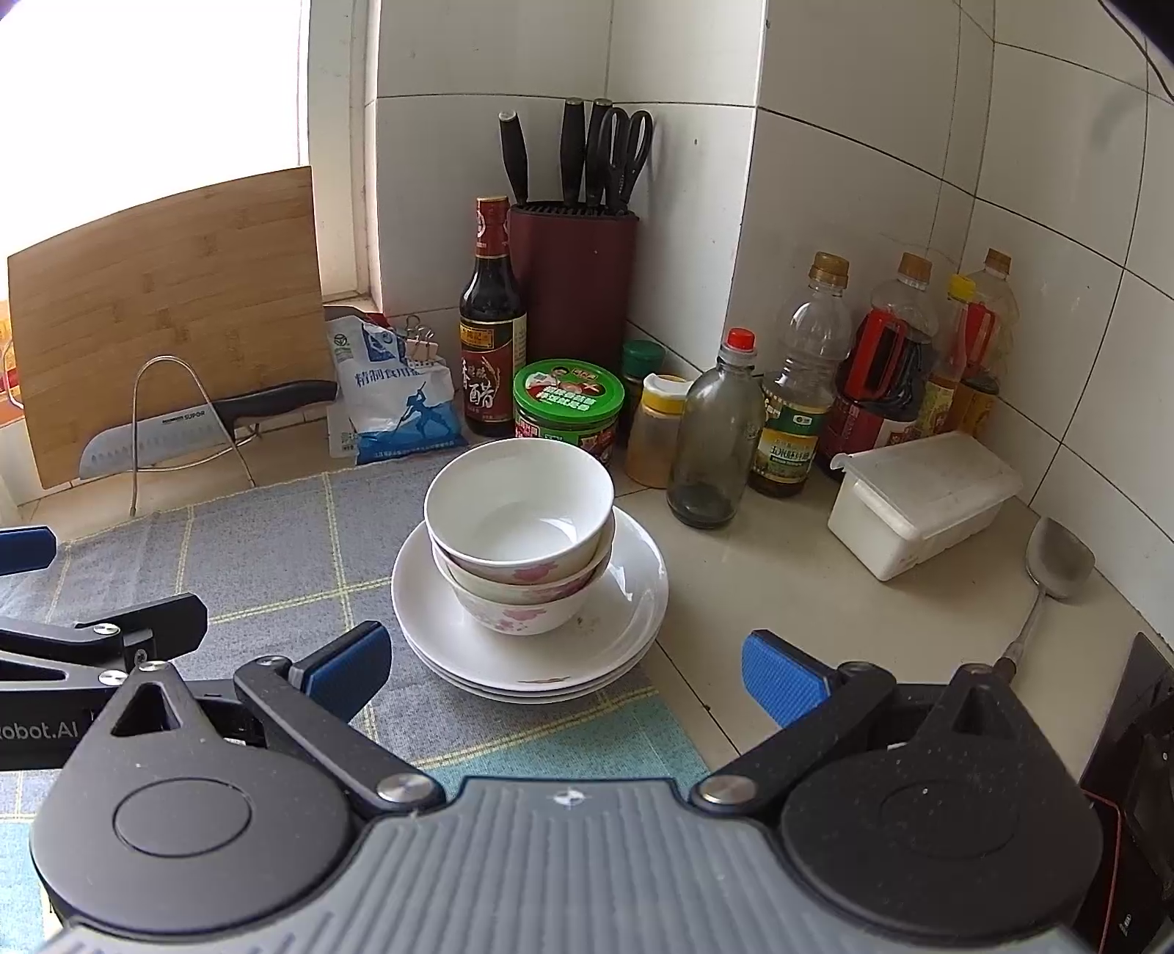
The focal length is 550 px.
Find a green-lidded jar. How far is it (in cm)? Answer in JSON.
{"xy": [569, 408], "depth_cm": 48.0}
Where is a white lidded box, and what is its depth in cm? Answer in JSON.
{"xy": [925, 500], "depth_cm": 40.5}
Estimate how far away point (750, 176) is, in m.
0.364
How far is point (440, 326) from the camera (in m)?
0.598
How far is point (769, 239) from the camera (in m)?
0.405
